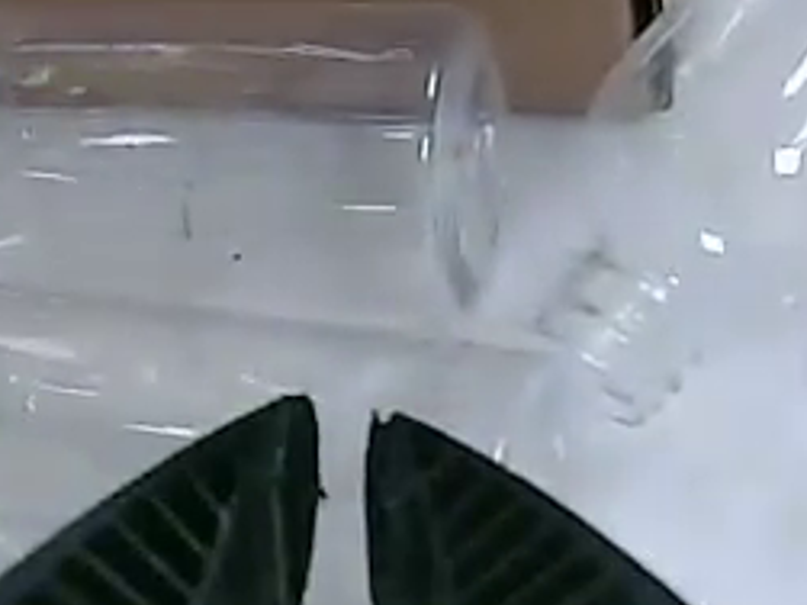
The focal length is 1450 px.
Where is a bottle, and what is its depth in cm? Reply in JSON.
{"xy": [294, 146], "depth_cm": 22.3}
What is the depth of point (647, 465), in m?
0.20
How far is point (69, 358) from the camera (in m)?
0.21
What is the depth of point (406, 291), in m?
0.21
